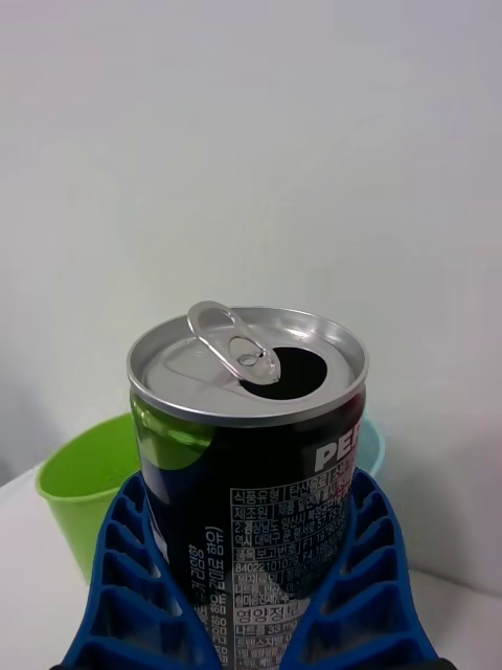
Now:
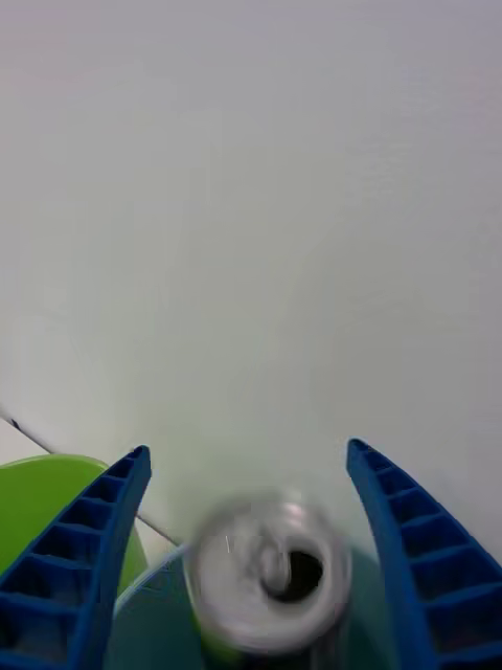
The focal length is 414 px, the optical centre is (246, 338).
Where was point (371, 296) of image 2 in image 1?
[315, 273]
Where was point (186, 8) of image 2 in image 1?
[209, 154]
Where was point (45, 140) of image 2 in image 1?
[128, 226]
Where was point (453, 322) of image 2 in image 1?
[353, 276]
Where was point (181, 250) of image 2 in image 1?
[215, 273]
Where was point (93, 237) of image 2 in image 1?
[159, 277]
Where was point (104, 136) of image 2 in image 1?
[166, 218]
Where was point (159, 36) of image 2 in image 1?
[196, 167]
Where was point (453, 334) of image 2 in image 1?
[355, 282]
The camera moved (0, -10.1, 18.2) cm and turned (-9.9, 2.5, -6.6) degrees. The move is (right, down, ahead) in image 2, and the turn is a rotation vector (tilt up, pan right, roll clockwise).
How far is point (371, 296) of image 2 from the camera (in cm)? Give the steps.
Match in image 1: (315, 273)
Lens distortion: small
With the camera's turn undone = (315, 273) rotated by (9.9, -2.5, 6.6) degrees = (310, 206)
Shift in y = 206 - 296 = -90 px
Pixels from centre = 206 - 338 = -132 px
Depth = (focal length * move down - pixels from centre * move ahead) / shift = (414 * (-10.1) - (-132) * 18.2) / (-90) = (-4181.4 - (-2402.4)) / (-90) = -1779 / (-90) = 19.8 cm
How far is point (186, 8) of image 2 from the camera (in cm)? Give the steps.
Match in image 1: (209, 154)
Lens distortion: too large to triangulate
Depth by eye ≈ 19.3 cm
